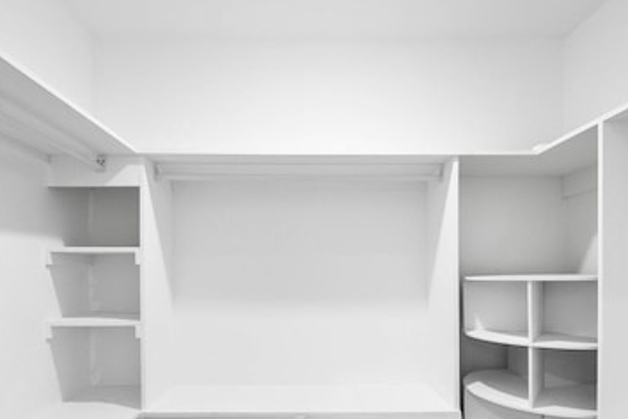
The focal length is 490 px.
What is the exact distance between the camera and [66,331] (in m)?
1.94

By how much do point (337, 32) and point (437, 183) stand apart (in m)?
0.78

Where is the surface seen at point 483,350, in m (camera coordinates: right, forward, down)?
(0.75, 2.15, 0.64)

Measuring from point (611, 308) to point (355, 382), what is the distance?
1.09 m

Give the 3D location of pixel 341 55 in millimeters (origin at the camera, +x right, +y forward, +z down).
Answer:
(117, 2289, -660)

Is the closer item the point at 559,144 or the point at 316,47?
the point at 559,144

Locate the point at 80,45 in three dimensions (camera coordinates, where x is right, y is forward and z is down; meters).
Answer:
(-0.98, 2.14, -0.67)

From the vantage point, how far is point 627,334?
1.43 meters

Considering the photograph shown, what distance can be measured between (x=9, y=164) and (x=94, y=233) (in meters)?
0.59

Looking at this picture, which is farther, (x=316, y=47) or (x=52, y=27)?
(x=316, y=47)

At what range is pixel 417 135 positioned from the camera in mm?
2251

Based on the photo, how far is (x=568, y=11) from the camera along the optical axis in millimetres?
2118

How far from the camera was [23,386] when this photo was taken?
1.62 metres

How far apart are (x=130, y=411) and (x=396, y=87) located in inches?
68.6

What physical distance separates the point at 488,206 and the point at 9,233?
1.90m

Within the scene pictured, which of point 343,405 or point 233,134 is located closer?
point 343,405

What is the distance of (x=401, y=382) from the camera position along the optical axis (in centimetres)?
214

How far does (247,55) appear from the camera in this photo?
2282 mm

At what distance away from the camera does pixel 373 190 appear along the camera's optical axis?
2.26 m

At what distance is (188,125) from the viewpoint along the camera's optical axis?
7.33 feet

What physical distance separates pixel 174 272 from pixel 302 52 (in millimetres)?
1127
